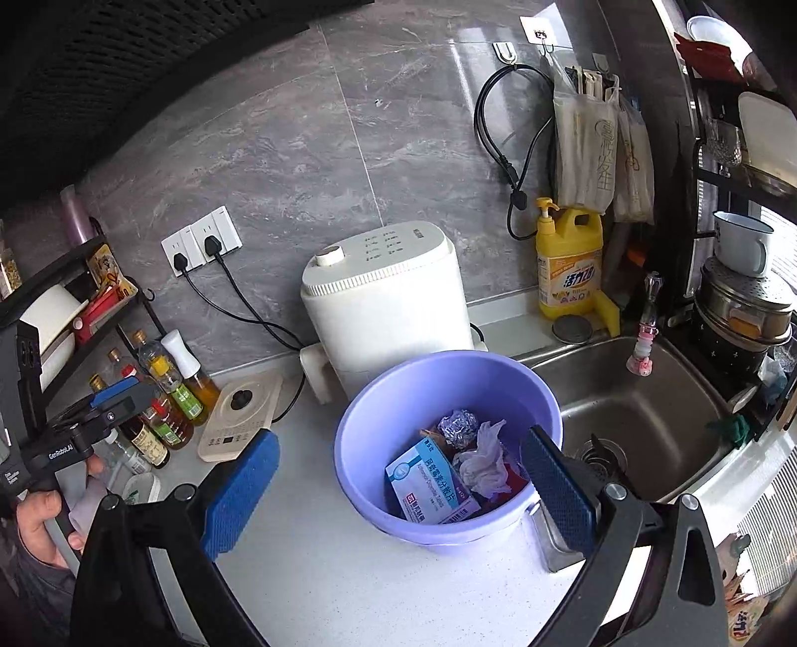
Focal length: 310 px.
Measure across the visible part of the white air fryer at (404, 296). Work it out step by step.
Real size ≈ 18.5 cm
Edges: (317, 332), (459, 274)
Size in the image = √((459 - 317)² + (332 - 274)²) = 153 px
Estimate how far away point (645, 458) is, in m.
0.41
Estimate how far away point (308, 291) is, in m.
0.34
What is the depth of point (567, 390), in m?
0.53
